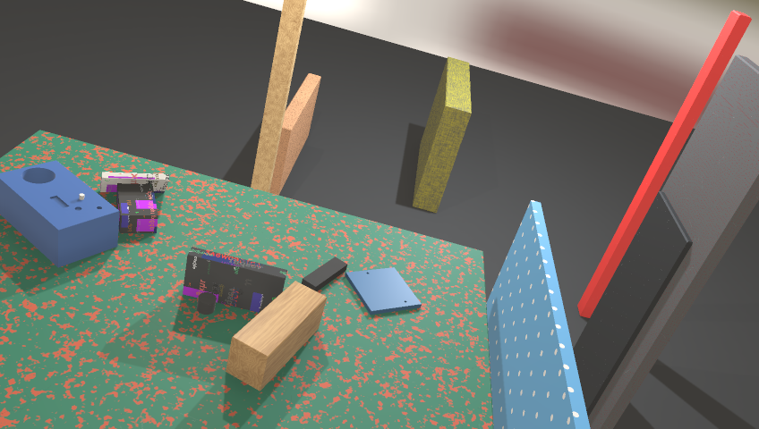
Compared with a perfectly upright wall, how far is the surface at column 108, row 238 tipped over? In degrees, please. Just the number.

0

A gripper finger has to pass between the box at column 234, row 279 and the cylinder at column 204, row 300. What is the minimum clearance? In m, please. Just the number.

0.006

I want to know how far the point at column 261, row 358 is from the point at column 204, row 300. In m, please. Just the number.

0.173

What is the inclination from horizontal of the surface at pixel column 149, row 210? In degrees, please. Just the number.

0

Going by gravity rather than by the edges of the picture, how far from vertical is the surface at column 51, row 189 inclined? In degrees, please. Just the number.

90

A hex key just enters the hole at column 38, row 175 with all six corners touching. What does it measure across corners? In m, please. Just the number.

0.050

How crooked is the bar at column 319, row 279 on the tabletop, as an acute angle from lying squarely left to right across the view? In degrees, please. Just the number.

58

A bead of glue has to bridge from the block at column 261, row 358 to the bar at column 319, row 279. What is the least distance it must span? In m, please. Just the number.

0.071

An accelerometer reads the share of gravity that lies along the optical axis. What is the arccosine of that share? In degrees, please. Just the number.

60

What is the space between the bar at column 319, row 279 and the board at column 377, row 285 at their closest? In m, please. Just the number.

0.007

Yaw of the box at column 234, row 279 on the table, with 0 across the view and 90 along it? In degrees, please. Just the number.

4

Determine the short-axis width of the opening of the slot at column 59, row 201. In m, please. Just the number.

0.012

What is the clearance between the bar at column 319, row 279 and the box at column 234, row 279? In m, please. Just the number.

0.073

